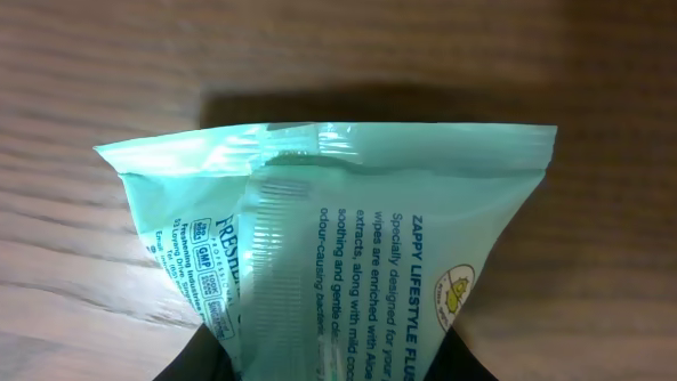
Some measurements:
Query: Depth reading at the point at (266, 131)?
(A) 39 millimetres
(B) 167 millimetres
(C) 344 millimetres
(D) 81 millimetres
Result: D
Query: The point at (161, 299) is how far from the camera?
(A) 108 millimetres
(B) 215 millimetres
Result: A
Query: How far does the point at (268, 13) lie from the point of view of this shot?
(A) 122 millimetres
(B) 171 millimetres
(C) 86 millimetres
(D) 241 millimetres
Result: C
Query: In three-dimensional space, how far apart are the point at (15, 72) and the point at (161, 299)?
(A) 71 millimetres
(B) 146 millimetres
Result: A
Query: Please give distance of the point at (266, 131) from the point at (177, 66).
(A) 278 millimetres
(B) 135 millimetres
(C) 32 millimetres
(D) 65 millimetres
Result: C
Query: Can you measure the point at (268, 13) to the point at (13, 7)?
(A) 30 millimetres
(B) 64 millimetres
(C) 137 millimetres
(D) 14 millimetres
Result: B
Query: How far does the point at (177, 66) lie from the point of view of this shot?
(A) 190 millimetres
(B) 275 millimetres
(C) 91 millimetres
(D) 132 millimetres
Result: C
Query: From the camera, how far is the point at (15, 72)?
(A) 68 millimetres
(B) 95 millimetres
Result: B
